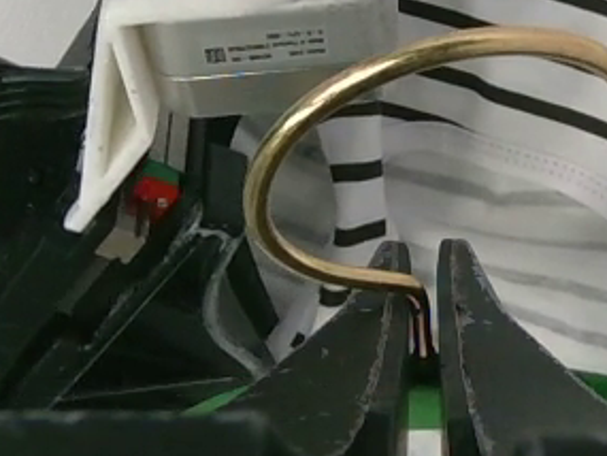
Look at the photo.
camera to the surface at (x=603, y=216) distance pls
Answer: 254 mm
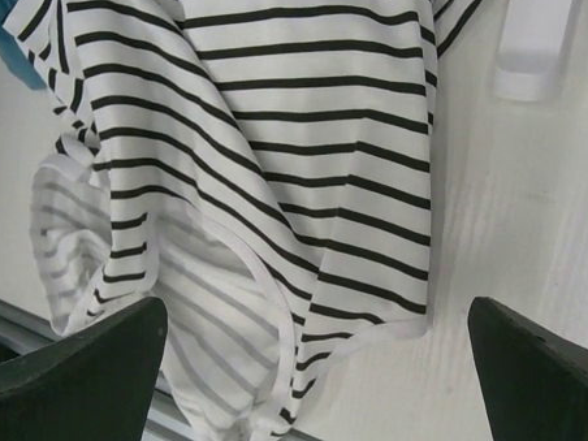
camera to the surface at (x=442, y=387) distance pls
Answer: 279 mm
